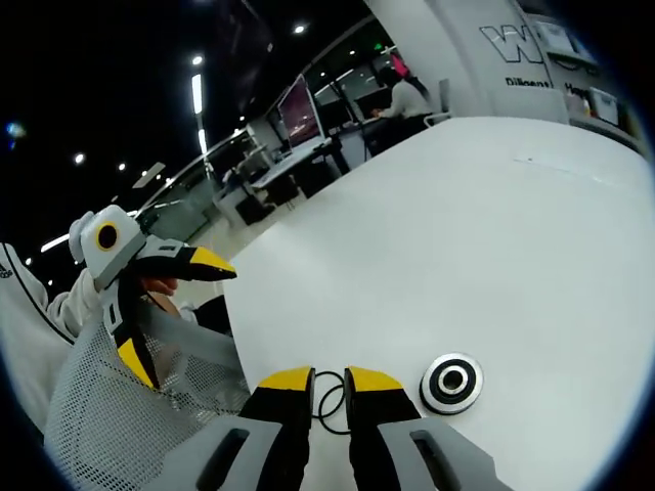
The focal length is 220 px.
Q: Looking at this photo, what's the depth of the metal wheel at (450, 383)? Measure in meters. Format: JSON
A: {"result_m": 0.104}
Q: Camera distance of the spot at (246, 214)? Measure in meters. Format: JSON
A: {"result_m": 3.608}
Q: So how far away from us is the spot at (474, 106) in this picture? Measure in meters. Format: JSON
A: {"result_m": 1.287}
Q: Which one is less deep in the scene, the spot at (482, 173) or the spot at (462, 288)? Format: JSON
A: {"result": "spot at (462, 288)"}
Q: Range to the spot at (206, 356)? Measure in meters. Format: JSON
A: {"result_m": 0.231}
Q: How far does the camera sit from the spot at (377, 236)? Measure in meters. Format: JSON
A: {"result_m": 0.295}
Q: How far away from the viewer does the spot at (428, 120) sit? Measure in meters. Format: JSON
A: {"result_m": 1.504}
